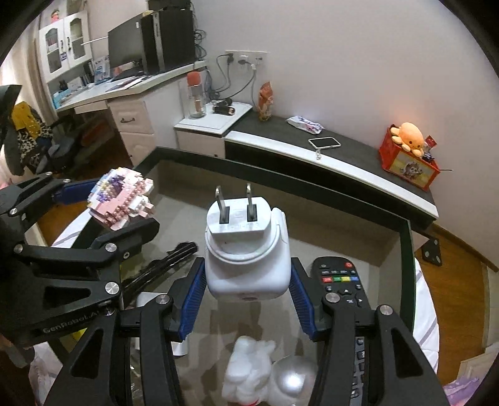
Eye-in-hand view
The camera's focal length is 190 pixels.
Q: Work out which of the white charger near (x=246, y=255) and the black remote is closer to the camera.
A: the white charger
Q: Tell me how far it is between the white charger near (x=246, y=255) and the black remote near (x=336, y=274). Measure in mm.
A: about 102 millimetres
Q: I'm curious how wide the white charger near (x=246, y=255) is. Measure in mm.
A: about 44 millimetres
